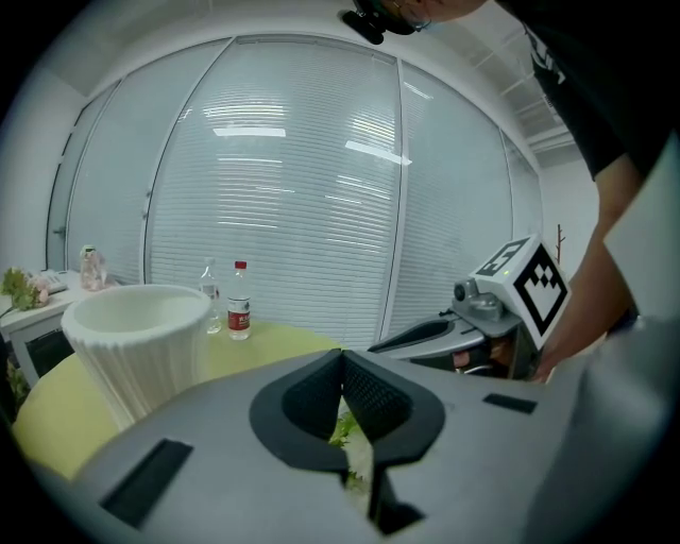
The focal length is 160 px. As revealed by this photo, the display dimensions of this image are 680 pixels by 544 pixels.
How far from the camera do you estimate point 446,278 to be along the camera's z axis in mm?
767

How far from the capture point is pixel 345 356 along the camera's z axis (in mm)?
99

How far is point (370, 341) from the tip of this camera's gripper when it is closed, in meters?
0.69

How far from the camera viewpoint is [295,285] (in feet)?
2.02

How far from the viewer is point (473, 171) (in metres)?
0.75

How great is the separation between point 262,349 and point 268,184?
57.8 centimetres

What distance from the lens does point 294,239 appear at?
594mm

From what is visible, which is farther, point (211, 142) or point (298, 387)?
point (211, 142)

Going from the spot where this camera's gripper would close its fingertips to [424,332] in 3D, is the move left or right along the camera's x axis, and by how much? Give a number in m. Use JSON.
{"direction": "right", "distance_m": 0.086}

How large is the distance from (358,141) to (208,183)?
0.66m

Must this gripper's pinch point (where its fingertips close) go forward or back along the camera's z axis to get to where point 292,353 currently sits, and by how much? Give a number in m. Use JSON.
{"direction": "forward", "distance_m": 0.307}

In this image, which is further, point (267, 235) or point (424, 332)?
point (267, 235)

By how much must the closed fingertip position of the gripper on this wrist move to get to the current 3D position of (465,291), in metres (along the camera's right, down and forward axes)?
(0.121, -0.032, 0.030)

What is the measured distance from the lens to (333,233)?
62.2 centimetres

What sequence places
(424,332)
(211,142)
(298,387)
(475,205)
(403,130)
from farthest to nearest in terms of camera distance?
1. (475,205)
2. (403,130)
3. (211,142)
4. (424,332)
5. (298,387)

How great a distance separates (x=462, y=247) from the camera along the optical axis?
77.1cm

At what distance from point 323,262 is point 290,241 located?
15.2 cm

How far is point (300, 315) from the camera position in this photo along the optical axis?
0.63 meters

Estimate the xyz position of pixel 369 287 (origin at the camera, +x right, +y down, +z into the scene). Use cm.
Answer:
(12.6, 7.3, 68.1)

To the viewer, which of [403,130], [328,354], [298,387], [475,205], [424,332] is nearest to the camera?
[298,387]

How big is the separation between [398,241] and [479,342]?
629 millimetres

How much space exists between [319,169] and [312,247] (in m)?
0.32

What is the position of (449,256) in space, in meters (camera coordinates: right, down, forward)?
(0.586, -0.075, 0.756)

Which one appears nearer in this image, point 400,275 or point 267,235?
point 267,235

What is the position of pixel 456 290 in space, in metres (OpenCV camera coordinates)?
(0.128, 0.022, 0.154)

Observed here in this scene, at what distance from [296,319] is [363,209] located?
0.53 metres

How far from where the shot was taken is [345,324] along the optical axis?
0.68 metres
